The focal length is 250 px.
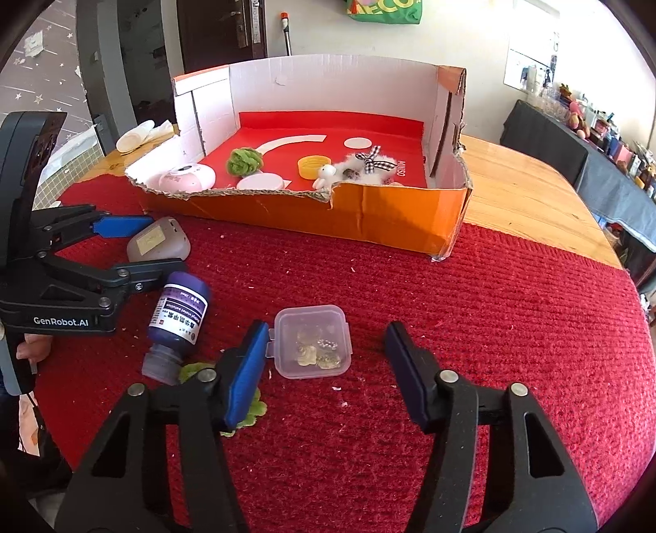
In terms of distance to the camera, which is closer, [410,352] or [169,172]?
[410,352]

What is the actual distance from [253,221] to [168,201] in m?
0.075

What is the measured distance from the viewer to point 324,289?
0.464 ft

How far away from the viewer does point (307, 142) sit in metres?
0.280

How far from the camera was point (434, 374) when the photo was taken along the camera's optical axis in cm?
7.4

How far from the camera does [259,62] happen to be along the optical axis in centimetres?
24.7

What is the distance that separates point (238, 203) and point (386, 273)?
99mm

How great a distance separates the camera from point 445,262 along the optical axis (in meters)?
0.152

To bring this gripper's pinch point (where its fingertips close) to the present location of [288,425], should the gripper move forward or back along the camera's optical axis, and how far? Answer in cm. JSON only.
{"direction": "back", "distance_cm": 3.6}

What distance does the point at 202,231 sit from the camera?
6.99 inches

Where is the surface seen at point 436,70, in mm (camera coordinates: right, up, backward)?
(124, 214, -203)

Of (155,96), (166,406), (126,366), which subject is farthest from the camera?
(155,96)

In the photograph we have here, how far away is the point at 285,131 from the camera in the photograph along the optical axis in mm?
301

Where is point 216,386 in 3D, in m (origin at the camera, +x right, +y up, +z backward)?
(-0.035, -0.040, -0.069)

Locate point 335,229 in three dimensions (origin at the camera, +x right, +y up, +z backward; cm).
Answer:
(0.6, 2.0, -15.7)

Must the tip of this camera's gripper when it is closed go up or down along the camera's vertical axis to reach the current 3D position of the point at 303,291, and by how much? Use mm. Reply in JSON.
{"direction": "up", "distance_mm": 20}

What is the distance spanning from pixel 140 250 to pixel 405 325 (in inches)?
6.93

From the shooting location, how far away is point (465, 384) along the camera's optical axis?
65mm

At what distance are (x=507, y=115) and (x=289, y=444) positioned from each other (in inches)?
59.32

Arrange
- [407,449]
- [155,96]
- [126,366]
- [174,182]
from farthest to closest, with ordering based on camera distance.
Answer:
[155,96], [174,182], [126,366], [407,449]

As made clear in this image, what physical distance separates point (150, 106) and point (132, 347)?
4776 millimetres

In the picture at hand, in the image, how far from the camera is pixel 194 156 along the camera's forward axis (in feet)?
0.848

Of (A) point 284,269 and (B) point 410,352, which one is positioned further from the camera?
(A) point 284,269

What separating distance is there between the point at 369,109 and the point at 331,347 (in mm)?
281

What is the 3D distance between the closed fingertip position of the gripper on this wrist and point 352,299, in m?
0.022

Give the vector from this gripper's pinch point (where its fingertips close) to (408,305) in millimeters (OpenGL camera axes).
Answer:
(44, 13, -3)

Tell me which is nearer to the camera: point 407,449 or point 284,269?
point 407,449
